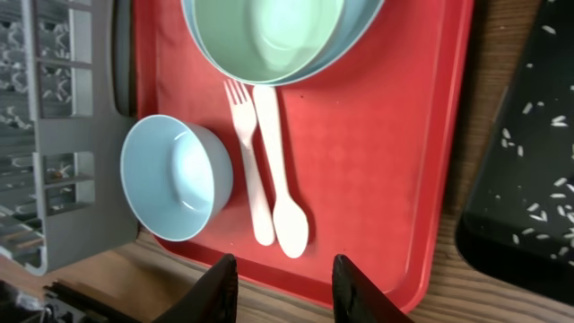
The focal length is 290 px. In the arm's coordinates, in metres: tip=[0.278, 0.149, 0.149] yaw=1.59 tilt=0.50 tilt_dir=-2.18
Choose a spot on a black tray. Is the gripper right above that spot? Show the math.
Black tray: at (523, 259)
Where the gripper would land: (362, 178)
Offset right in the image ≈ 0.109 m
Offset up in the image ≈ -0.045 m
Image right, in the arm's axes = (cos(yaw), sin(yaw)) = (cos(1.59), sin(1.59)) = (-0.019, 1.000)
Image up, in the arm's axes = (-sin(yaw), cos(yaw)) = (-1.000, -0.019)
Move = offset right × image right + offset up × image up = 0.109 × (-0.019, 1.000) + (-0.045) × (-1.000, -0.019) = (0.043, 0.110) m
Goal = tip + move = (0.278, 0.149) + (0.043, 0.110) = (0.321, 0.259) m
Length of the move = √(0.043² + 0.110²) = 0.118 m
Lined up (within 0.02 m)? 0.118 ≥ 0.02, so no
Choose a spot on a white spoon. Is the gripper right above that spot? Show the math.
White spoon: at (290, 218)
Where the gripper would land: (362, 178)
Offset right in the image ≈ -0.061 m
Offset up in the image ≈ -0.041 m
Image right, in the arm's axes = (cos(yaw), sin(yaw)) = (cos(1.59), sin(1.59)) = (-0.019, 1.000)
Image up, in the arm's axes = (-sin(yaw), cos(yaw)) = (-1.000, -0.019)
Move = offset right × image right + offset up × image up = -0.061 × (-0.019, 1.000) + (-0.041) × (-1.000, -0.019) = (0.042, -0.060) m
Goal = tip + move = (0.278, 0.149) + (0.042, -0.060) = (0.320, 0.089) m
Length of the move = √(0.042² + (-0.060)²) = 0.073 m
Lined up (within 0.02 m)? 0.073 ≥ 0.02, so no
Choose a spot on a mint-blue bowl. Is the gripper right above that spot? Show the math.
Mint-blue bowl: at (176, 170)
Where the gripper would land: (362, 178)
Offset right in the image ≈ -0.202 m
Offset up in the image ≈ -0.010 m (measured parallel to the ground, though from here the point appears above the landing spot)
Image right, in the arm's axes = (cos(yaw), sin(yaw)) = (cos(1.59), sin(1.59)) = (-0.019, 1.000)
Image up, in the arm's axes = (-sin(yaw), cos(yaw)) = (-1.000, -0.019)
Move = offset right × image right + offset up × image up = -0.202 × (-0.019, 1.000) + (-0.010) × (-1.000, -0.019) = (0.014, -0.202) m
Goal = tip + move = (0.278, 0.149) + (0.014, -0.202) = (0.292, -0.053) m
Length of the move = √(0.014² + (-0.202)²) = 0.202 m
Lined up (within 0.02 m)? 0.202 ≥ 0.02, so no
